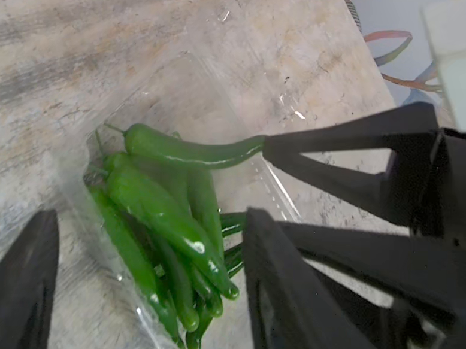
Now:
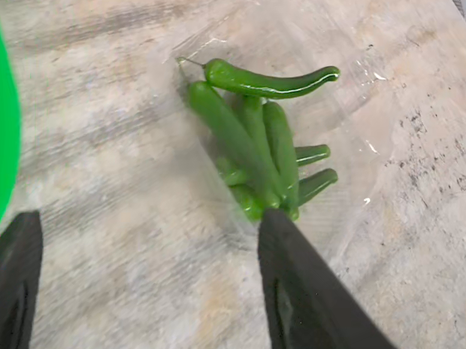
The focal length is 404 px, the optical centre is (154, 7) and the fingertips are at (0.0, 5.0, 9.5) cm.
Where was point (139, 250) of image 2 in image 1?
out of view
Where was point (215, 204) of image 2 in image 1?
[129, 308]
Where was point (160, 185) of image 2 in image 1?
[66, 296]
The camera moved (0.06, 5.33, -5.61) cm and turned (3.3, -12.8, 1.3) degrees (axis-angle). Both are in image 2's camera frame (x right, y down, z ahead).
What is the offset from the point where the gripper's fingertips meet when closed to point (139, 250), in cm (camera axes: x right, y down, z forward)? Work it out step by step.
In image 1: out of view, so can't triangulate
Depth ≈ 26.3 cm
Right of the camera ≈ -0.9 cm
Down from the camera ≈ 14.9 cm
From the fingertips = (right, down, depth) − fingertips = (-0.9, 14.9, 26.3) − (0.0, 5.0, 9.5) = (-0.9, 9.9, 16.8) cm
Between the fingers? no
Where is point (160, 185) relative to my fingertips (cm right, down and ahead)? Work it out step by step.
In image 1: (66, 296)
Lens distortion: small
Corrected for the turn = (66, 296) rotated by (-3.3, 12.8, -1.3) degrees = (163, 327)
Parallax in y = 327 − 185 = 142 px
Pixels from centre = 327 − 7 = 320 px
Depth = (focal length × move down − pixels from centre × move ahead) ÷ parallax = (404 × 5.33 − 320 × (-5.61)) ÷ 142 = (2153.32 − (-1795.2)) ÷ 142 = 3948.52 ÷ 142 = 27.8 cm
Right of the camera ≈ 0.4 cm
Down from the camera ≈ 11.5 cm
From the fingertips = (right, down, depth) − fingertips = (0.4, 11.5, 27.8) − (0.0, 5.0, 9.5) = (0.4, 6.5, 18.3) cm
Between the fingers? no
